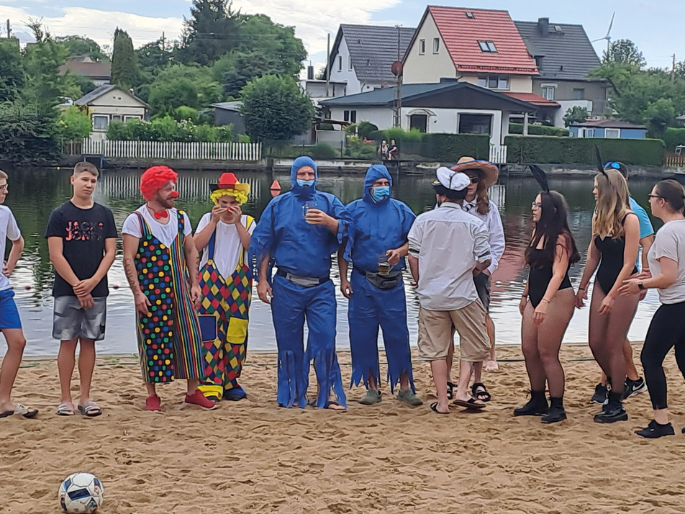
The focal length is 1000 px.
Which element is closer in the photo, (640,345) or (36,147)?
(640,345)

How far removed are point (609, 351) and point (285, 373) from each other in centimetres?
237

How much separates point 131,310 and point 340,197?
18.0 m

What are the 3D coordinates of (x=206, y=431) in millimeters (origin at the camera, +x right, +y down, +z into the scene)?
(-912, 1173, 6721)

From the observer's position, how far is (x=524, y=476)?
5.81m

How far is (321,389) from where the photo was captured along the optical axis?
24.6 feet

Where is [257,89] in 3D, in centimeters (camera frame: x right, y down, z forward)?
(-406, -796, 4774)

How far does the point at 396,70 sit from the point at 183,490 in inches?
2004

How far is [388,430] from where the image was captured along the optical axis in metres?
6.81

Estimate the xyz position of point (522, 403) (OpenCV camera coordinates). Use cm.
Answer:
(138, 112, 763)

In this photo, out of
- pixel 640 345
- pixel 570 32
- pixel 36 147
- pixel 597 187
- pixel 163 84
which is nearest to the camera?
pixel 597 187

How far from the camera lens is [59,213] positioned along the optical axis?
6853mm

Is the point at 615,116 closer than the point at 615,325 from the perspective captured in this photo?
No

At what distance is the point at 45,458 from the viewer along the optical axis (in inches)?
239

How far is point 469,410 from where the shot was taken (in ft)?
24.0

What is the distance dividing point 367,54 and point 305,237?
64.2 meters

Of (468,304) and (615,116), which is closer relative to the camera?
(468,304)

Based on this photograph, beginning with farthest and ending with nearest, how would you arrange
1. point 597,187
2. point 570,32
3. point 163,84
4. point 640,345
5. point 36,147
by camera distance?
point 570,32, point 163,84, point 36,147, point 640,345, point 597,187

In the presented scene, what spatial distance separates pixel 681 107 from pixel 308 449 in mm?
59094

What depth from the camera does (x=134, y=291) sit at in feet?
23.2

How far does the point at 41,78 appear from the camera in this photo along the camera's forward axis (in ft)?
153

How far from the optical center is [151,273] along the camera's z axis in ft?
23.4

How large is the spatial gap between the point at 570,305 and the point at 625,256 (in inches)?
19.8
